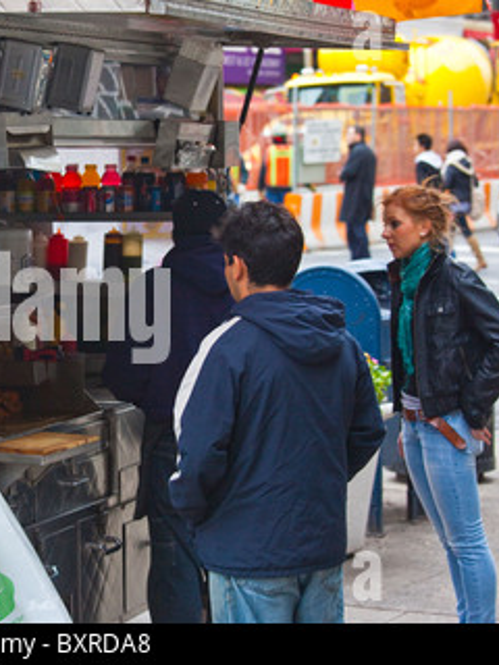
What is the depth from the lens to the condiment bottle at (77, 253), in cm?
669.5
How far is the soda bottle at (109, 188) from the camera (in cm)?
643.4
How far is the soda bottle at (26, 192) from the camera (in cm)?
626.6
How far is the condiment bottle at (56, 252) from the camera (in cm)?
660.2
